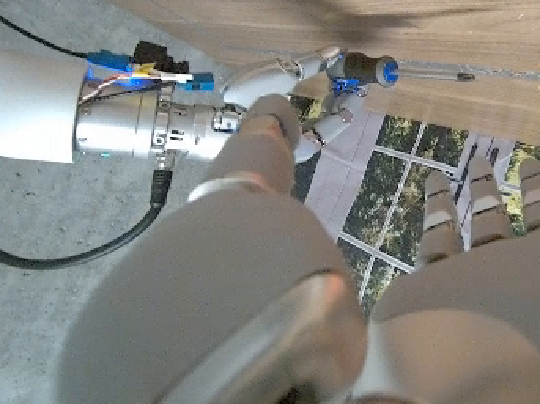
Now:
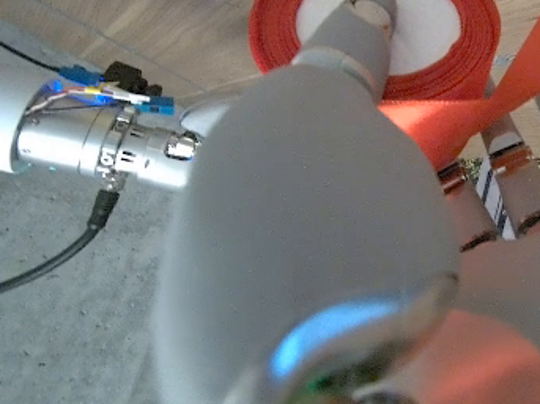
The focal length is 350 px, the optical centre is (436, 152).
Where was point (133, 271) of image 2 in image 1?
[111, 192]
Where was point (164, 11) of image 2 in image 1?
out of view
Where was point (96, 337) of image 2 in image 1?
[79, 252]
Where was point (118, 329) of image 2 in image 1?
[100, 245]
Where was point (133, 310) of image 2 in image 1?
[113, 229]
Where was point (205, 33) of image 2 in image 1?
out of view
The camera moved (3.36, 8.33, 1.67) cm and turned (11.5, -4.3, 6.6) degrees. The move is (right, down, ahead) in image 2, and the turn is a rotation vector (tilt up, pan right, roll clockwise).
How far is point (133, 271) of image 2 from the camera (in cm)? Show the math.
Same point in image 1: (111, 192)
Lens distortion: small, but non-square pixels can throw off triangulation
Estimated depth ≈ 82.2 cm
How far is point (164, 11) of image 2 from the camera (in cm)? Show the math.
Same point in image 1: out of view, so can't triangulate
Estimated depth ≈ 49.3 cm
